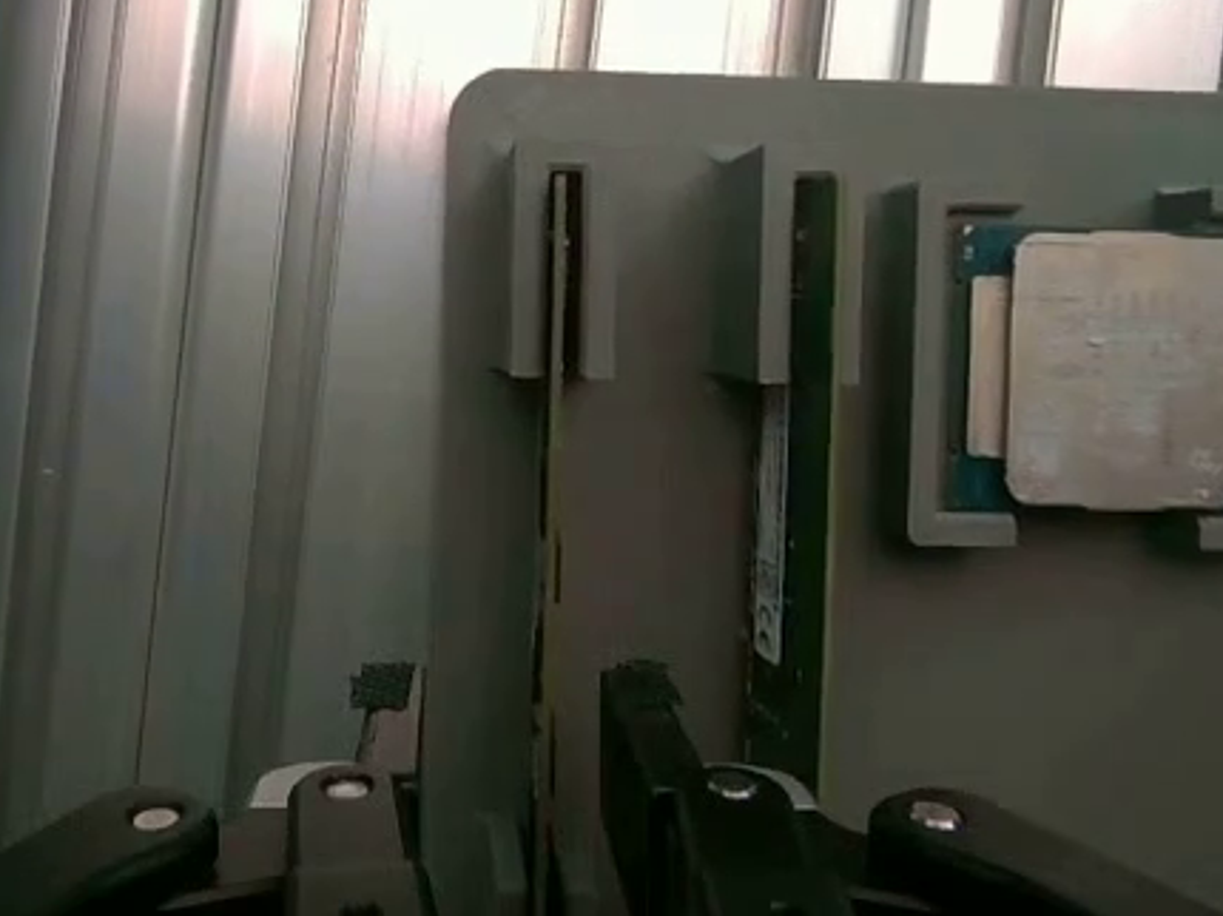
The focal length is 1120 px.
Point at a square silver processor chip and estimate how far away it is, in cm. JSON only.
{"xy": [1130, 322], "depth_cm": 17.4}
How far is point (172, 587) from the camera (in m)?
0.190
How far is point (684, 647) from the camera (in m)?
0.186
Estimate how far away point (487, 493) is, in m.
0.187
